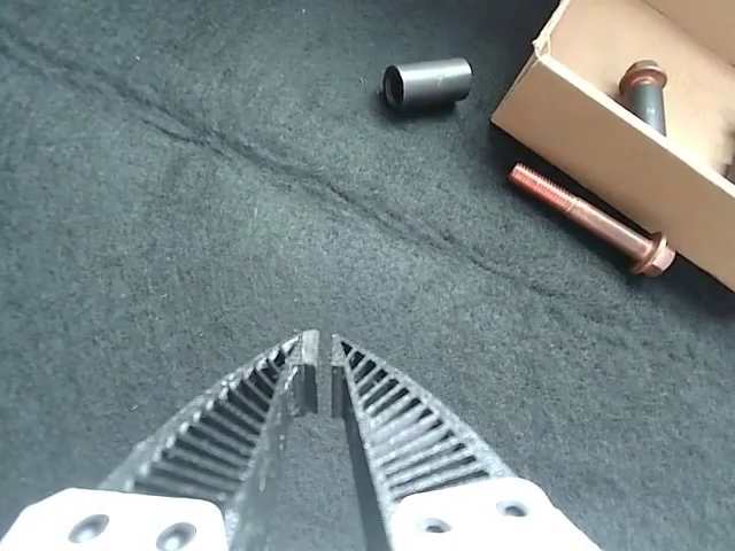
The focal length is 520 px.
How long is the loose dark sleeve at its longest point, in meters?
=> 0.04 m, roughly.
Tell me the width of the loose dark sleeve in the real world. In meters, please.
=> Just about 0.02 m.
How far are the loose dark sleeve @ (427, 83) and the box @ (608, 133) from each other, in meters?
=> ~0.08 m
